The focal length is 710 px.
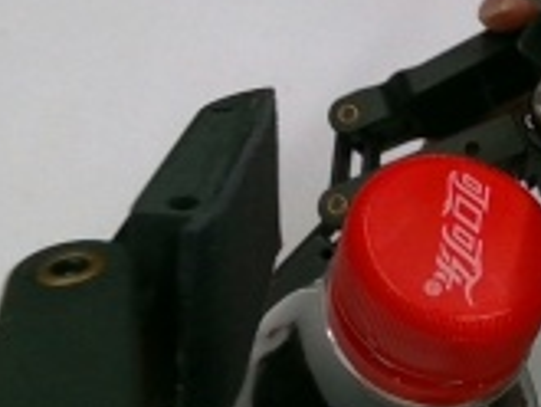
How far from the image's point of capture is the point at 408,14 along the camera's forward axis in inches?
17.20

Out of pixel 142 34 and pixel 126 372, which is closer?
pixel 126 372

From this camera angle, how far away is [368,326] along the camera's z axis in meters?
0.093

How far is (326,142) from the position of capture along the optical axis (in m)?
0.366

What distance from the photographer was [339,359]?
0.100 meters

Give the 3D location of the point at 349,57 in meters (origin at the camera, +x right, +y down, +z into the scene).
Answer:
(0.046, -0.085, 0.408)

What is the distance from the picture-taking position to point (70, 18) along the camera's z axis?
16.03 inches

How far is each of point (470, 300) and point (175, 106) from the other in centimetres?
30.1

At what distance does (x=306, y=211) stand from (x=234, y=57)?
0.361 feet

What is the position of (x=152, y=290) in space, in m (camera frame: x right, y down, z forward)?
(-0.012, 0.009, 0.082)

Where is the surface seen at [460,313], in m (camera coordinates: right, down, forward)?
(0.023, 0.014, 0.086)

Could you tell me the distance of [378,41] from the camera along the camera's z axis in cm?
41.9

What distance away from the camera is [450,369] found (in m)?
0.090

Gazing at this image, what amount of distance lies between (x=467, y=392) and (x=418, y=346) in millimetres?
11

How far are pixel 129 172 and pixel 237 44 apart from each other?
0.106m

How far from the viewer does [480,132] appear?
16.2 centimetres

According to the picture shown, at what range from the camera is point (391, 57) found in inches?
16.19

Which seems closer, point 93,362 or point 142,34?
point 93,362

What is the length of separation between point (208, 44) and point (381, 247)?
33.0cm

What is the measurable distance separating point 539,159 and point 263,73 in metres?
0.254
